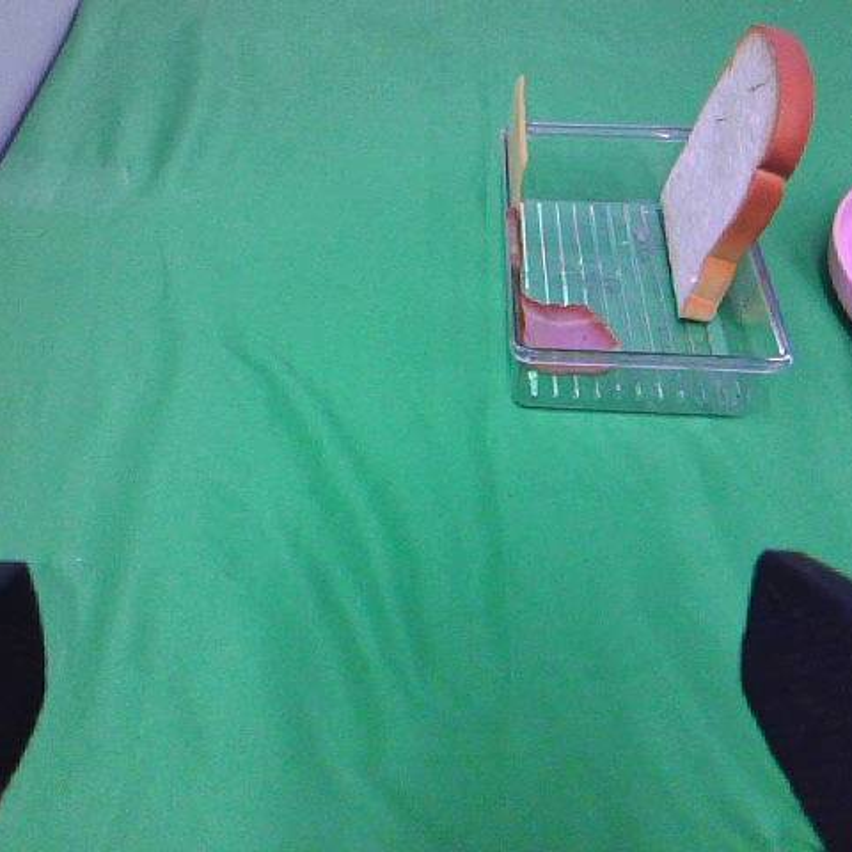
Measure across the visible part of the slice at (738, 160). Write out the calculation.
Actual size ~ 13.6 cm
Edge pixels: (675, 285), (799, 43)
Size in pixels = sqrt((799 - 675)**2 + (285 - 43)**2) = 272 px
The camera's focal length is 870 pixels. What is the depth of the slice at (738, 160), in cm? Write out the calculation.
Distance = focal length * actual size / size in pixels = 870 * 13.6 / 272 = 43.5 cm
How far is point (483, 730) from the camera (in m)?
0.353
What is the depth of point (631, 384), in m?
0.460
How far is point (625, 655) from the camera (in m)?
0.374
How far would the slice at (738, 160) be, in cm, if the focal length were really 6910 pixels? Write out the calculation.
Distance = focal length * actual size / size in pixels = 6910 * 13.6 / 272 = 345.5 cm
